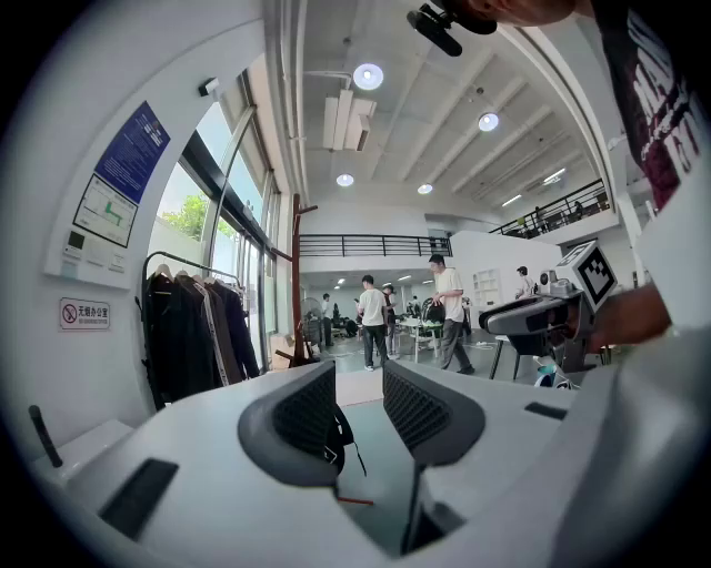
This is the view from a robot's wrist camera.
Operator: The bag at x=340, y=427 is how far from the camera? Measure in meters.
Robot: 0.54 m.
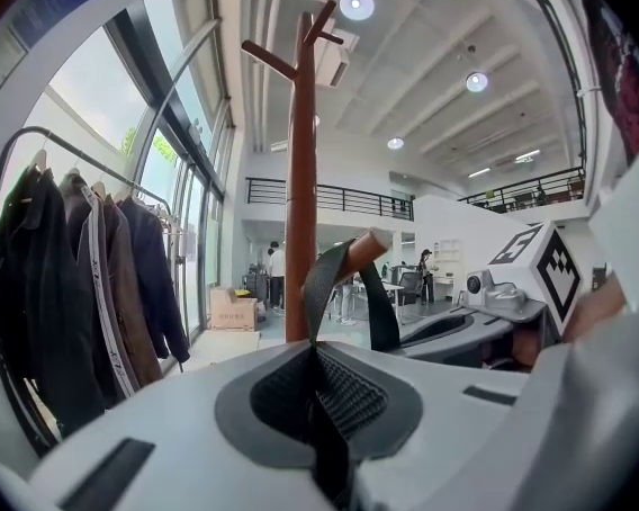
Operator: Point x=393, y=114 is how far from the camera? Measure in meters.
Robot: 4.25 m.
